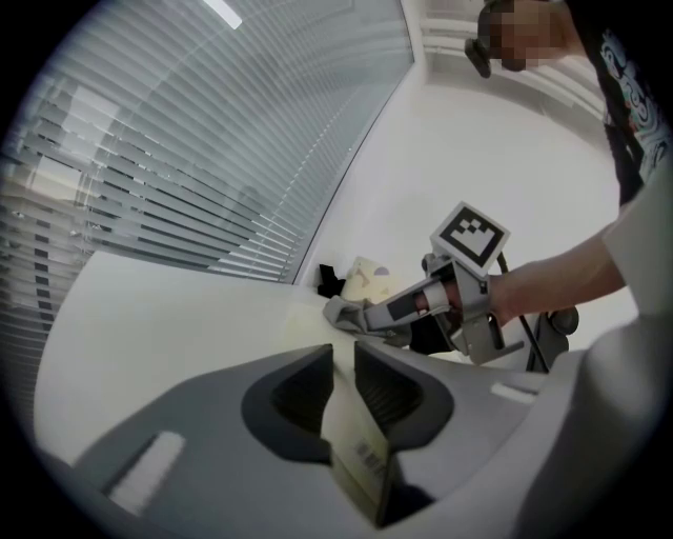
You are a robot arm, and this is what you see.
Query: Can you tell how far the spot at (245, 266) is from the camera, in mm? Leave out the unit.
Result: 386
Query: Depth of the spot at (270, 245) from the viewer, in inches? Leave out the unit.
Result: 17.1
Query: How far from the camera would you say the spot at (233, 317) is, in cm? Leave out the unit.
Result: 18.5
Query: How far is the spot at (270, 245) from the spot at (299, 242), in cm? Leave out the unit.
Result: 10.8
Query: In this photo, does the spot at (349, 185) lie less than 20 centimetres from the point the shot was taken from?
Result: No
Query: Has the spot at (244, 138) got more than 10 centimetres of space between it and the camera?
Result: Yes
